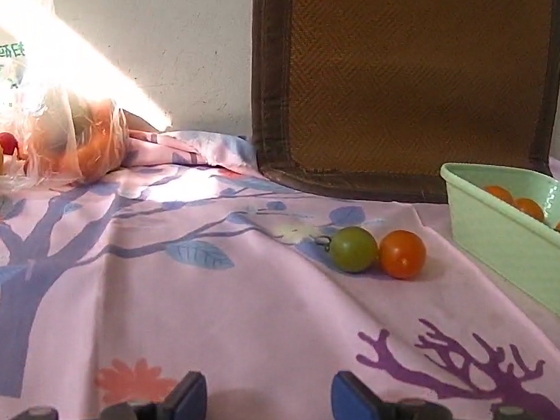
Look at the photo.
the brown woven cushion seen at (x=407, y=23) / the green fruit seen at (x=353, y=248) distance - 29.2 centimeters
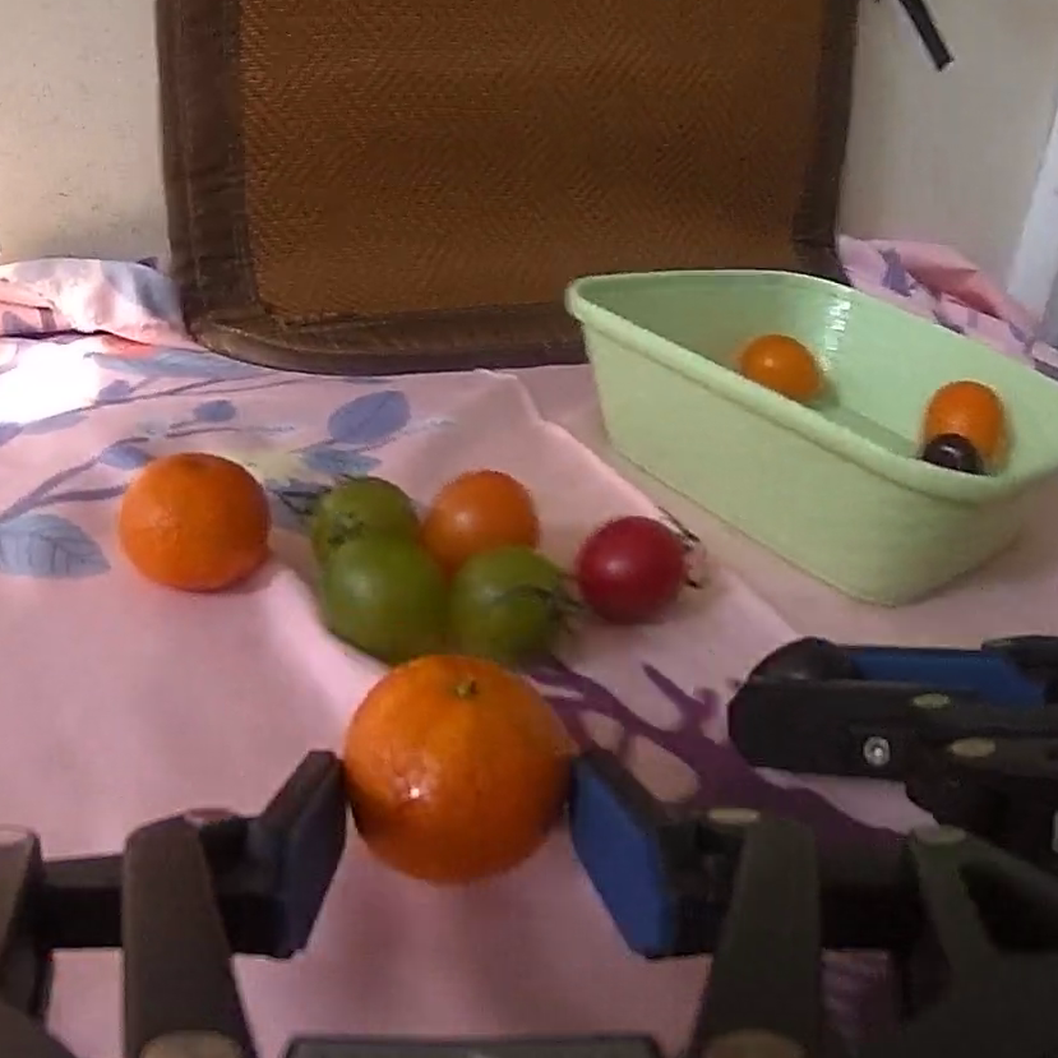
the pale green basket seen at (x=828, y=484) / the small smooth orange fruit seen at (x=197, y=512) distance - 16.6 centimeters
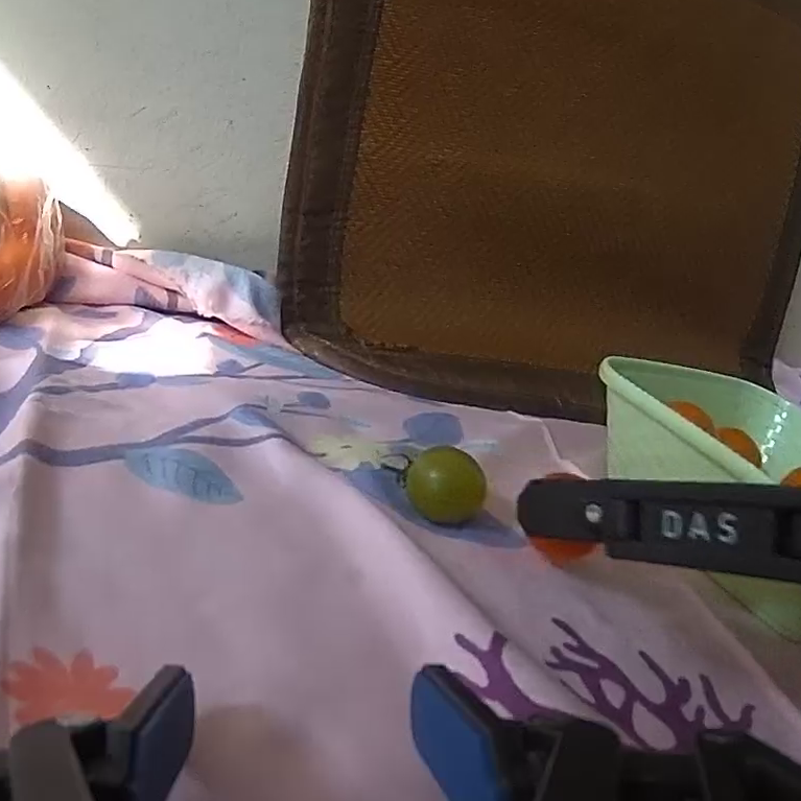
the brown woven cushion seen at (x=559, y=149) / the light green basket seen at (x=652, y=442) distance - 21.9 centimeters
